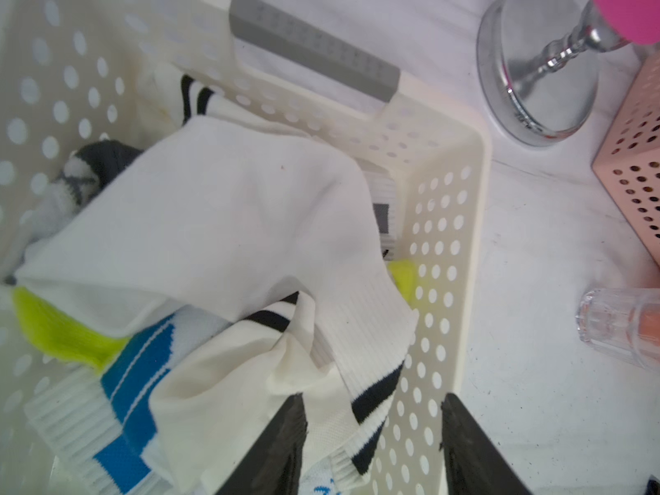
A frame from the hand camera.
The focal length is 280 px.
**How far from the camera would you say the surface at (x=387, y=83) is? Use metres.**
0.135 m

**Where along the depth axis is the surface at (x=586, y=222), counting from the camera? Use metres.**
0.282 m

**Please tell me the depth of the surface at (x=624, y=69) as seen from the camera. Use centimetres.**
30.2 cm

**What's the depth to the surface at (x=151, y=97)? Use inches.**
6.7 in

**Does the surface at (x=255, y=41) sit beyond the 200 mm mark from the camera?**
No

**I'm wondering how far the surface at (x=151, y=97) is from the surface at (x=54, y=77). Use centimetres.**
5.2 cm

